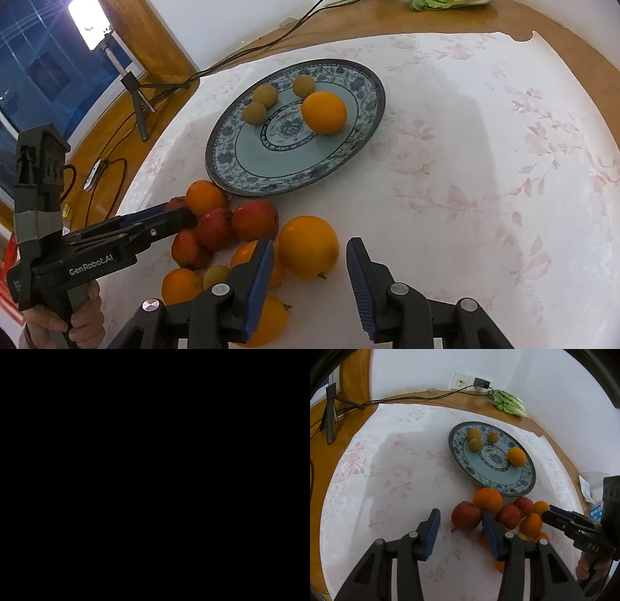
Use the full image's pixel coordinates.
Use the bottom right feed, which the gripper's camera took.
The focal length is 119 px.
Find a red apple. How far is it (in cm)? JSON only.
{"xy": [466, 515], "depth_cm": 10.9}
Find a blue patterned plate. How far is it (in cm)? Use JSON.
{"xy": [529, 473], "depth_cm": 20.1}
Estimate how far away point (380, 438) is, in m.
0.16
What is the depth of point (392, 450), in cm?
15.6
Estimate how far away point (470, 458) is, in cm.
18.3
